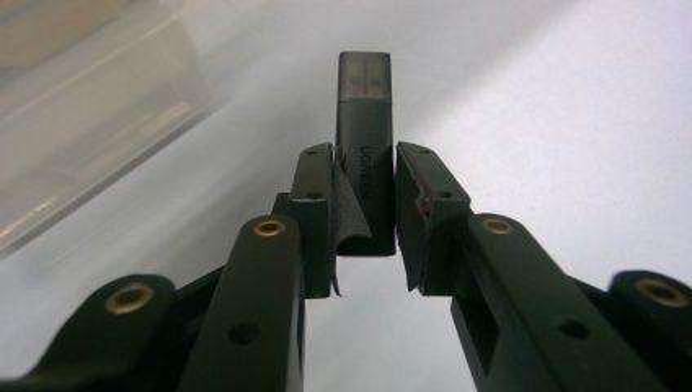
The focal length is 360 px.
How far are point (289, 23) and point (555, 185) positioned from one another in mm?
162

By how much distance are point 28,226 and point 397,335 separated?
16.7 centimetres

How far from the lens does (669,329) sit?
0.052 meters

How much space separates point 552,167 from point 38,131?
248 mm

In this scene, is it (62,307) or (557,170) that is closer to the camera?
(62,307)

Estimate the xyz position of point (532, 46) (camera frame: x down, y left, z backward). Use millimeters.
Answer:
(-84, -105, -198)

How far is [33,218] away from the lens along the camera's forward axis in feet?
0.495

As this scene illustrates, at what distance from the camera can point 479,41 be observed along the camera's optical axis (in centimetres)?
19.5

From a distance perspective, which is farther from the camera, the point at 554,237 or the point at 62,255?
the point at 554,237

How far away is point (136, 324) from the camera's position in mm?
52

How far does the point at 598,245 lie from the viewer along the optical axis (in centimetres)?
17.9

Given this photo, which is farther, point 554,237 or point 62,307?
point 554,237

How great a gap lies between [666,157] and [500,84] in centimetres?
10.2

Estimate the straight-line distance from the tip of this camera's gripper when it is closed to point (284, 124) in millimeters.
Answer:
79

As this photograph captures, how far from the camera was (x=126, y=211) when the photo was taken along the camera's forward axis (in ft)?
0.511

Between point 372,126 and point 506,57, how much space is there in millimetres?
140

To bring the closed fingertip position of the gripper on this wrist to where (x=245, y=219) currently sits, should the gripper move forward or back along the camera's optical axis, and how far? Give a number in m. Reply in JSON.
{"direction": "forward", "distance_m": 0.054}

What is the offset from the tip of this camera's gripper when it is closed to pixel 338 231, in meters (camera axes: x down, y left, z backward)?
(0.013, 0.006, 0.024)

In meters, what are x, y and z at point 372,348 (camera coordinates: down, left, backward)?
(0.067, -0.012, -0.157)

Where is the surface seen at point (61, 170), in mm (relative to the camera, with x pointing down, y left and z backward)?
(-11, 127, -156)

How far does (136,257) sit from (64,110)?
0.077m

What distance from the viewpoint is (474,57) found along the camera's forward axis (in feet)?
0.631

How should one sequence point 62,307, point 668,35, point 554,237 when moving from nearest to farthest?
point 62,307 < point 554,237 < point 668,35

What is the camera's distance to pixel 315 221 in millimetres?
73

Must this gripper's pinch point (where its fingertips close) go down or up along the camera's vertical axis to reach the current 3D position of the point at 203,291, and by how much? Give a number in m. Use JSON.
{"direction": "down", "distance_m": 0.023}

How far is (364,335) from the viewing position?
0.516ft

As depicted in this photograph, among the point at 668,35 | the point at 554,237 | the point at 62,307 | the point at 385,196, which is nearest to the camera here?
the point at 385,196
